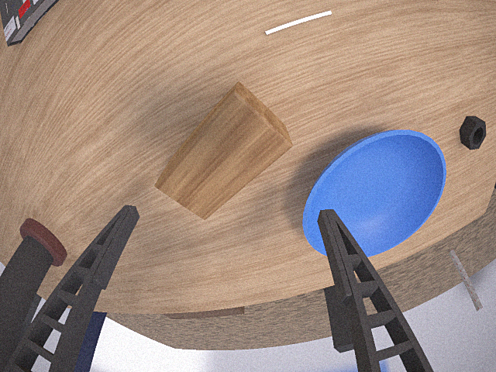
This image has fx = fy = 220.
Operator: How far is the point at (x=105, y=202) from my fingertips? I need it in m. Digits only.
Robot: 0.143
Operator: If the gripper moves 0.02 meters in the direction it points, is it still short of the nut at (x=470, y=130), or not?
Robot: yes
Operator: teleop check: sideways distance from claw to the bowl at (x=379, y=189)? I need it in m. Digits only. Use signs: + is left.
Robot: -0.114
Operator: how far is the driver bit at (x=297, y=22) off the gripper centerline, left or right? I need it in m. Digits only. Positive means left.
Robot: -0.036
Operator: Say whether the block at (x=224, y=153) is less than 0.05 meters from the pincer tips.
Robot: yes
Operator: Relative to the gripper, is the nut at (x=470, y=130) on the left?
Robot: no
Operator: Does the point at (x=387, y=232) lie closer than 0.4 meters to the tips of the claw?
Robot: yes
